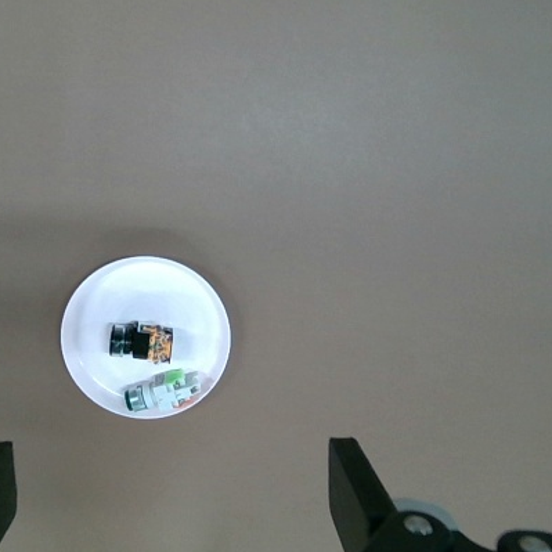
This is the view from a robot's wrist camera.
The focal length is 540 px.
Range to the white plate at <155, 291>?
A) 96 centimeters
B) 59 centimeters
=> B)
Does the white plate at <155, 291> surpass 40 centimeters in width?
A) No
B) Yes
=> A)
